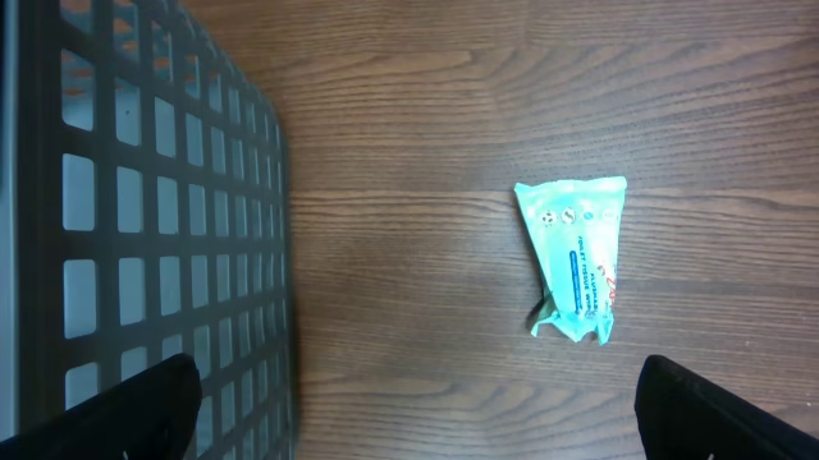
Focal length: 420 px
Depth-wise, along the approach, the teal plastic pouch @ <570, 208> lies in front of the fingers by 23.1 centimeters.
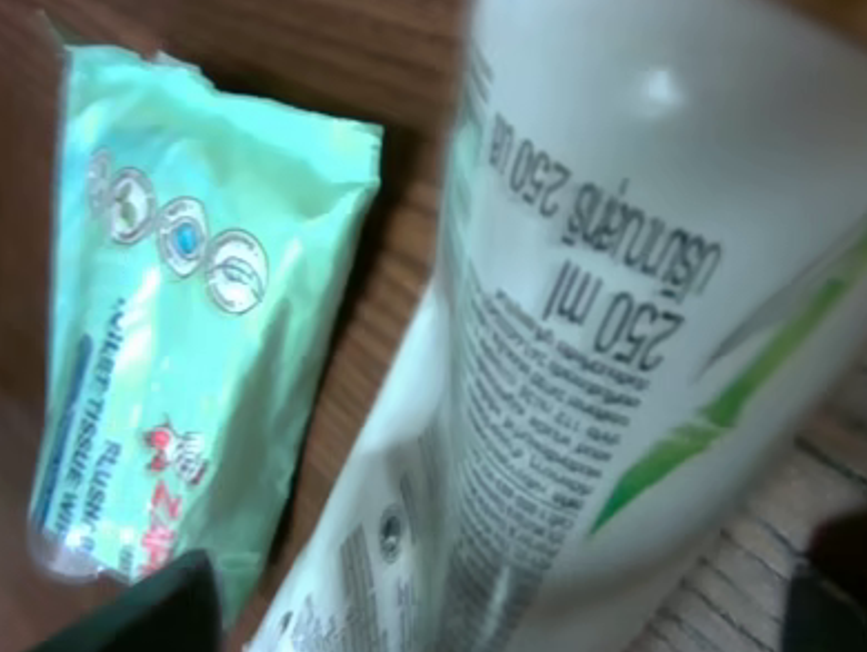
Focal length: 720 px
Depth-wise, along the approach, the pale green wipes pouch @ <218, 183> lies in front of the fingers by 5.3 centimeters.
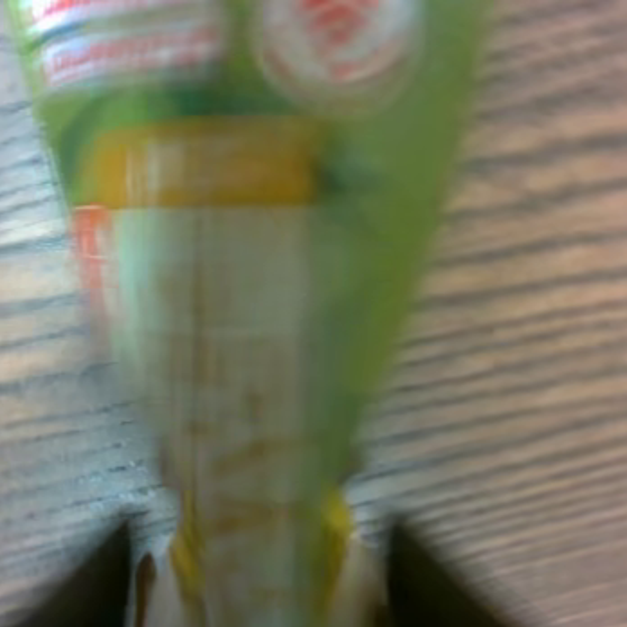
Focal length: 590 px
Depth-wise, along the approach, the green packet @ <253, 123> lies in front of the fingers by 4.2 centimeters.
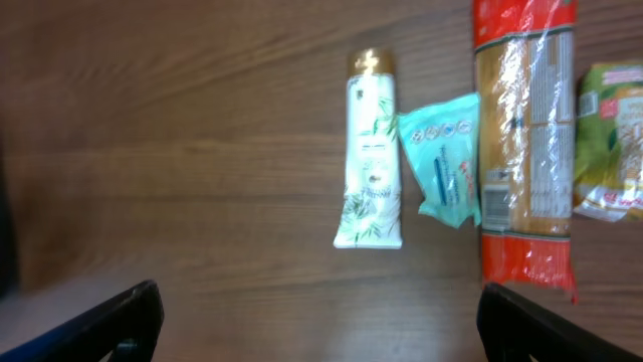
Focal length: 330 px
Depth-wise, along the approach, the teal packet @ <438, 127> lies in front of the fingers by 24.7 centimeters.
